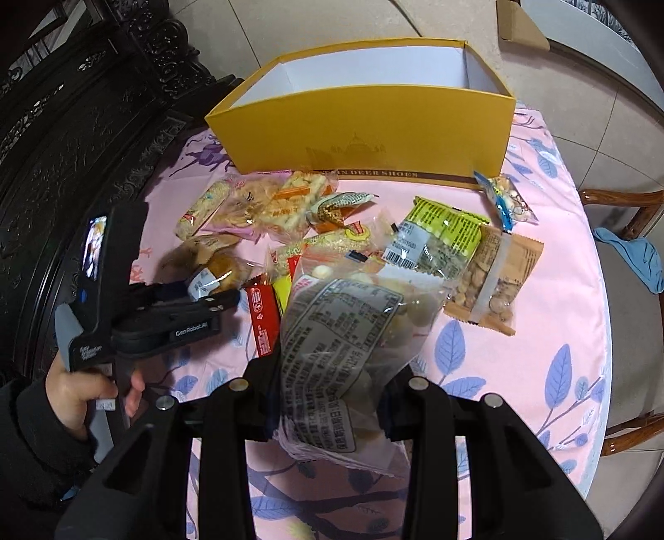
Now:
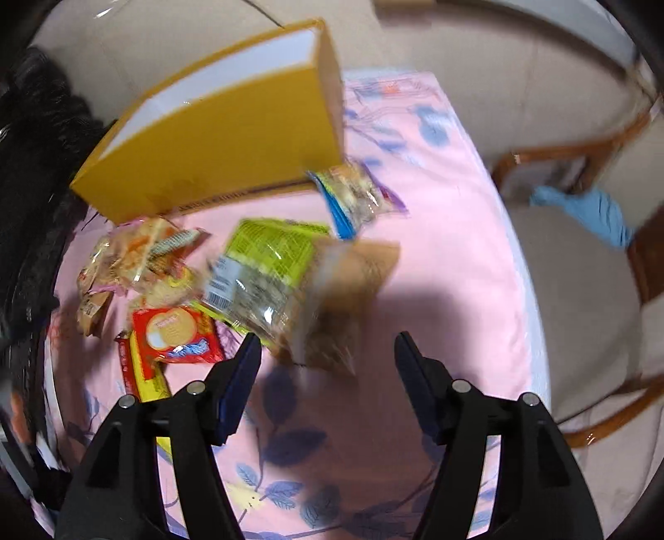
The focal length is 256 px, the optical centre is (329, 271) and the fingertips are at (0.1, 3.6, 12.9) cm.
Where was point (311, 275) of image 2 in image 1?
[491, 253]
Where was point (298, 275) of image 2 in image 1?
[474, 251]
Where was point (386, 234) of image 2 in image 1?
[529, 234]
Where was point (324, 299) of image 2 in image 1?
[503, 271]
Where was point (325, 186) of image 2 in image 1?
[494, 188]
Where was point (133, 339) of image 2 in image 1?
[281, 284]
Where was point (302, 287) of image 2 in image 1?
[484, 261]
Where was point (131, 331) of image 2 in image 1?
[279, 276]
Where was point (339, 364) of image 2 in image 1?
[507, 322]
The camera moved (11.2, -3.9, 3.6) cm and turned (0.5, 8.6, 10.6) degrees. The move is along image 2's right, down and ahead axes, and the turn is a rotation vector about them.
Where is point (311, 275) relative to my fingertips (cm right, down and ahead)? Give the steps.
Match in image 1: (491, 253)
Lens distortion: too large to triangulate
Estimated depth ≈ 16.7 cm
Right of the camera = (x - centre x) * depth / focal length = (311 - 329) * 16.7 / 256 = -1.2 cm
Down from the camera = (y - centre y) * depth / focal length = (275 - 271) * 16.7 / 256 = 0.3 cm
Offset = (right, down, depth) - fingertips = (-1.2, 0.3, 16.7) - (0.1, 3.6, 12.9) = (-1.3, -3.3, 3.8) cm
Between the fingers? no
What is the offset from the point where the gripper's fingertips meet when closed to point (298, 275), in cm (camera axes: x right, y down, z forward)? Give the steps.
Match in image 1: (474, 251)
Lens distortion: too large to triangulate
Estimated depth ≈ 18.0 cm
Right of the camera = (x - centre x) * depth / focal length = (298 - 329) * 18.0 / 256 = -2.2 cm
Down from the camera = (y - centre y) * depth / focal length = (275 - 271) * 18.0 / 256 = 0.3 cm
Offset = (right, down, depth) - fingertips = (-2.2, 0.3, 18.0) - (0.1, 3.6, 12.9) = (-2.3, -3.3, 5.1) cm
Between the fingers? no
